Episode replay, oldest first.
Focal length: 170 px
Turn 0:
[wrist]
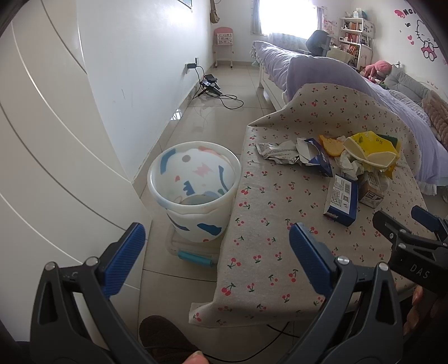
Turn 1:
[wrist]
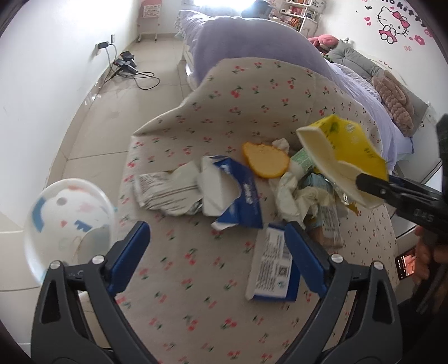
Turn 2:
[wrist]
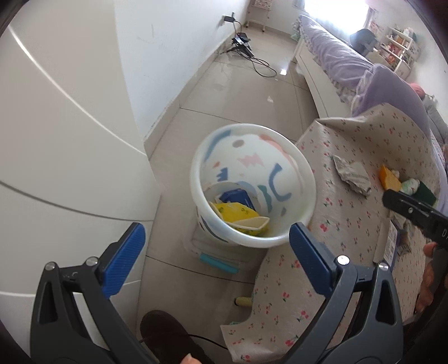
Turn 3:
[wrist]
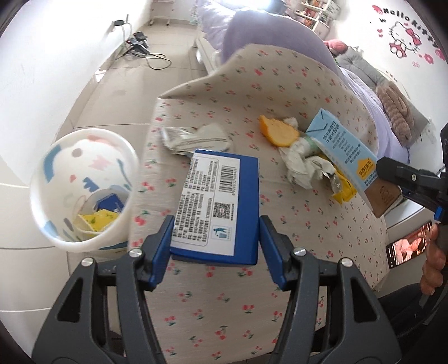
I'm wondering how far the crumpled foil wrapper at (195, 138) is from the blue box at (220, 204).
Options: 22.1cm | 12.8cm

12.8cm

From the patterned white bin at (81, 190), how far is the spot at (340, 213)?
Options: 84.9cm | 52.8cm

52.8cm

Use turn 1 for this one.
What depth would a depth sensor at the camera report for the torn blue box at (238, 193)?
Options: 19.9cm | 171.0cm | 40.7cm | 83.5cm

19.9cm

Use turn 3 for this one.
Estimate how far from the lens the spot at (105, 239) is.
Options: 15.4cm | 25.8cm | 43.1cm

15.4cm

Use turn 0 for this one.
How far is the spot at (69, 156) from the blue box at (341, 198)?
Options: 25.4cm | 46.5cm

46.5cm

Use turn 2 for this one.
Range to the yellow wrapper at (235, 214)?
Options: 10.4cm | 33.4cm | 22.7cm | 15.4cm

33.4cm

